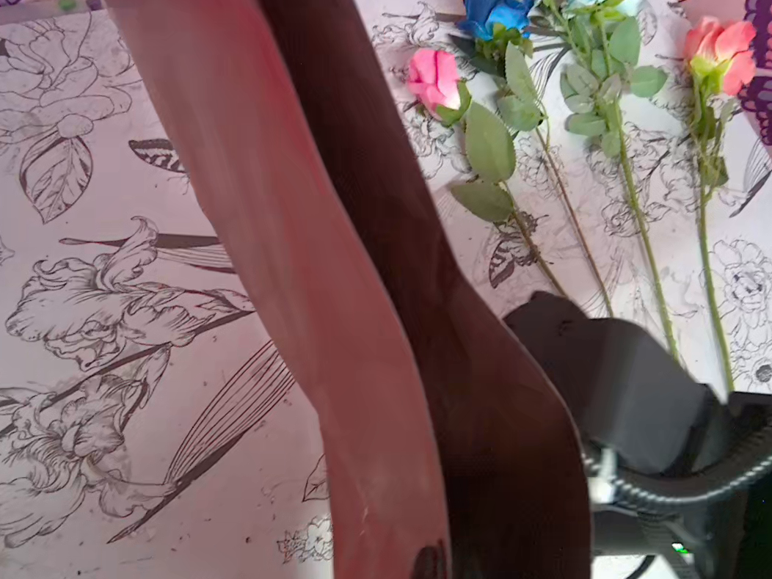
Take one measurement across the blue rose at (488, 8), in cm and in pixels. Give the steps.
Physical span ≈ 6.0 cm
Edges: (464, 3), (527, 16)
Apparent span = sqrt((527 - 464)^2 + (16 - 3)^2) = 64 px
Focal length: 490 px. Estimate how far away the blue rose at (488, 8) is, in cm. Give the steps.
Depth = focal length * physical span / apparent span = 490 * 6.0 / 64 = 45.9 cm
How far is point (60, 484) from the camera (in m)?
0.312
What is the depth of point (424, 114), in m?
0.467
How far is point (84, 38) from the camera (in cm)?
39.9
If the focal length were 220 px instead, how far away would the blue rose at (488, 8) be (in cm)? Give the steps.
Depth = focal length * physical span / apparent span = 220 * 6.0 / 64 = 20.6 cm
